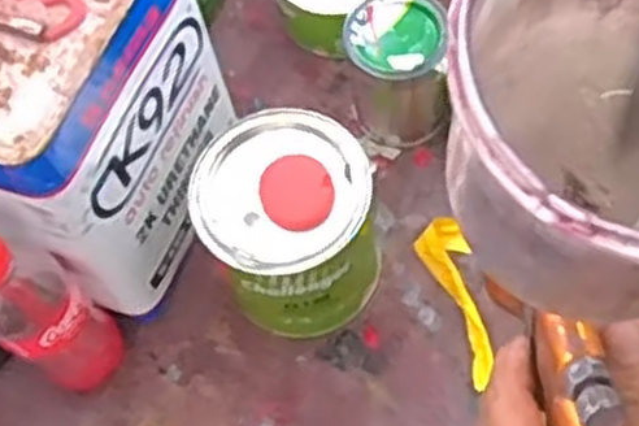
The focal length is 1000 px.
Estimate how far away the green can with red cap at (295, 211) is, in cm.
66.2
